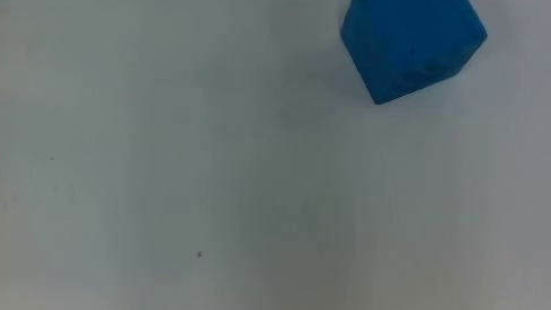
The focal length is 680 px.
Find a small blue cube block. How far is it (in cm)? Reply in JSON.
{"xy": [411, 31], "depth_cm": 34.4}
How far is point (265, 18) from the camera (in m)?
0.408
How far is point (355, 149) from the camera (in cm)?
38.2
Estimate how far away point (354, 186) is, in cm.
37.6
